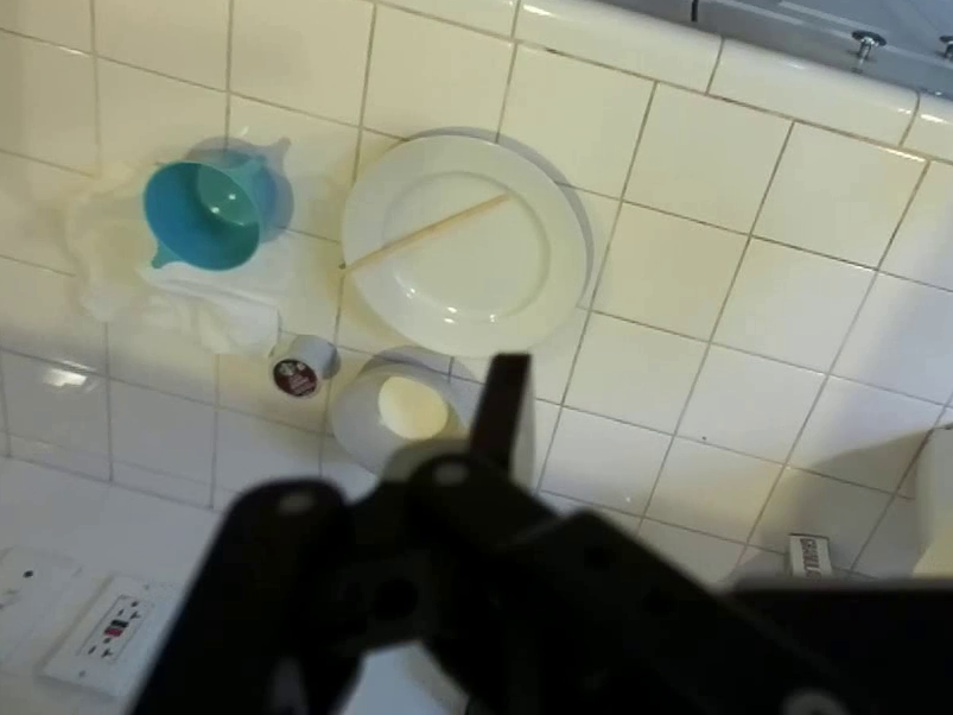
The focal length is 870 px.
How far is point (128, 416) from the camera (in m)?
0.903
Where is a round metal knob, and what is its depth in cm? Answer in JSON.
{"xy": [869, 39], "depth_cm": 76.8}
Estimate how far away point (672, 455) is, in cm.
84.7
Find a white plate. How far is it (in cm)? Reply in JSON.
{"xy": [474, 291], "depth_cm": 76.7}
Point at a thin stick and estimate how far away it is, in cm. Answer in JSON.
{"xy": [474, 212], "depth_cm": 72.9}
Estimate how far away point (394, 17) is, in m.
0.668
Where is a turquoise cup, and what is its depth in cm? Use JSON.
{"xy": [209, 194], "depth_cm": 75.0}
